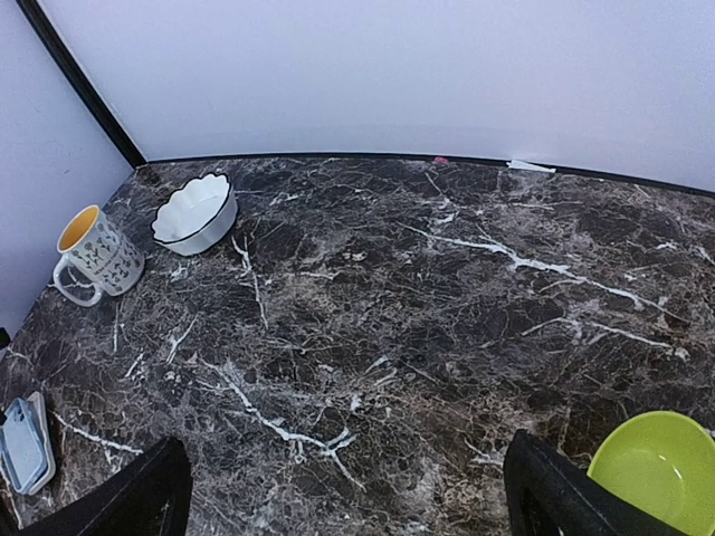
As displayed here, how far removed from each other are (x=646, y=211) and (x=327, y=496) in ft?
1.439

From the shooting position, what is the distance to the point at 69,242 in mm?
465

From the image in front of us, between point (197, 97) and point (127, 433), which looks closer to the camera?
point (127, 433)

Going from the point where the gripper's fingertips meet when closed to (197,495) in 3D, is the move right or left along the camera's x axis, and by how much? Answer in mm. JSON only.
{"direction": "left", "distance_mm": 144}

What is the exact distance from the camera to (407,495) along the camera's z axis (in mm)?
261

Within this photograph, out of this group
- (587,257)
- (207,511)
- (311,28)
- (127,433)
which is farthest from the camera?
(311,28)

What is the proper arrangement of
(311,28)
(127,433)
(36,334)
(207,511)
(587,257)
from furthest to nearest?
(36,334) > (311,28) > (127,433) > (587,257) > (207,511)

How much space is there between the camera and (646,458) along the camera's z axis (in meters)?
0.201

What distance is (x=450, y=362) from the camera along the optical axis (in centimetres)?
31.9

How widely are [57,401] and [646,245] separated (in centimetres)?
77.6

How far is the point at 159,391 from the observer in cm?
38.9

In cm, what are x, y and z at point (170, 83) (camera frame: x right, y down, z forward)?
(-32.0, -33.7, 58.8)

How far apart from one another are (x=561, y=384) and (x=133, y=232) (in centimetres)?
67.2

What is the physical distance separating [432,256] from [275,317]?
0.179m

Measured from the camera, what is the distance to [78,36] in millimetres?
546

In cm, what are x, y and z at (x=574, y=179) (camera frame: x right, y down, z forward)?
(27.3, -10.8, 39.7)

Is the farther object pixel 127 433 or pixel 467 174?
pixel 467 174

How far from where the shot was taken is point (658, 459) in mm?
195

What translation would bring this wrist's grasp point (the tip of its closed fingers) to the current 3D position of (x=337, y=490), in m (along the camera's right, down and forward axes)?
(-0.008, 0.129, 0.184)

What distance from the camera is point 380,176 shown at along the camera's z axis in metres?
0.494

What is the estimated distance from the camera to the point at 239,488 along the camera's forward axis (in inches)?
11.77

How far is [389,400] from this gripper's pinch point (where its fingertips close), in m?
0.233

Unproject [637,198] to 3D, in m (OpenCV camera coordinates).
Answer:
(0.337, -0.082, 0.352)

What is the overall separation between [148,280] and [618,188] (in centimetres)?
64.3

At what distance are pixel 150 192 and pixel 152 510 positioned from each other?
73.1 cm

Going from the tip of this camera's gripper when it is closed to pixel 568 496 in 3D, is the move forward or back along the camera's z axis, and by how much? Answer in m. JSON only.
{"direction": "back", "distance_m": 0.030}

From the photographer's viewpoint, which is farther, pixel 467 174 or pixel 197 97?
pixel 197 97
